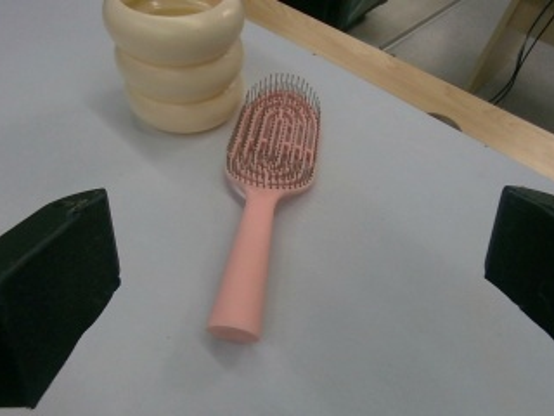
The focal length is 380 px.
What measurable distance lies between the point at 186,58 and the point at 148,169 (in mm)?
90

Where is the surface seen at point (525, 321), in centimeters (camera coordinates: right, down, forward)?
(16.1, 7.3, 24.3)

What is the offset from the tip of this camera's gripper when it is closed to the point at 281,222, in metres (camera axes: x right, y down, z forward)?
(-0.005, 0.004, 0.164)

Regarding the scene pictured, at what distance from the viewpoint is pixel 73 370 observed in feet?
0.672

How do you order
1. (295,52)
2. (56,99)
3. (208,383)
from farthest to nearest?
(295,52) → (56,99) → (208,383)

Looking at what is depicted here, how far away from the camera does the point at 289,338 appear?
0.739ft

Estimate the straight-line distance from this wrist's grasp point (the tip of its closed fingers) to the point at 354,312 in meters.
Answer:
0.145

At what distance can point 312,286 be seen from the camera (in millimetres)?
247

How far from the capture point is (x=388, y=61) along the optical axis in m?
0.460

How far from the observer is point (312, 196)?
0.294m

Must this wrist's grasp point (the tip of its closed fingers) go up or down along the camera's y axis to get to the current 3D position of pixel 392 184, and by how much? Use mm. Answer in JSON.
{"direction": "up", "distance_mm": 26}

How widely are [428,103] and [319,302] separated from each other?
0.937ft

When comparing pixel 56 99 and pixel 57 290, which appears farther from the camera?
pixel 56 99

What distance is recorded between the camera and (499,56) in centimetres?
153.5

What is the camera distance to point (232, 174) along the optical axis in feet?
0.927

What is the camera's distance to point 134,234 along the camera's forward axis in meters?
0.260

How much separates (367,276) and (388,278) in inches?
0.56

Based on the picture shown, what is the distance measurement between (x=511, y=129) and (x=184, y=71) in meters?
0.339

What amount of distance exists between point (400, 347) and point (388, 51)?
1836 millimetres

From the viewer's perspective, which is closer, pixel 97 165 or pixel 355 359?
pixel 355 359

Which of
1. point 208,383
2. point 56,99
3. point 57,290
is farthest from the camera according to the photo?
point 56,99

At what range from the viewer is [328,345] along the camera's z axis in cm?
22.5

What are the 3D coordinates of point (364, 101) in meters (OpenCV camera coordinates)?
(0.087, -0.106, 0.373)

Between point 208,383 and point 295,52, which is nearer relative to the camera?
point 208,383

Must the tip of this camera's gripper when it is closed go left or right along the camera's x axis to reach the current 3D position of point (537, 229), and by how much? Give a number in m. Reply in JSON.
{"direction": "right", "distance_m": 0.044}

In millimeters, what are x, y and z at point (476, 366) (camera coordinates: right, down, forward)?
(119, 94, 223)

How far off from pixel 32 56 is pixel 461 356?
0.455 m
